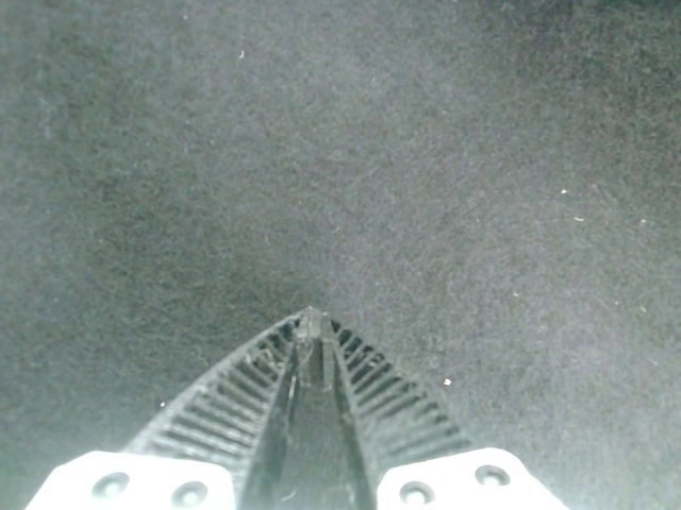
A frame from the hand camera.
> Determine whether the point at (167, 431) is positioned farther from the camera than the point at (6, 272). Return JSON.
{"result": false}
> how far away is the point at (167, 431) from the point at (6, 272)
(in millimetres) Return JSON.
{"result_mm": 102}
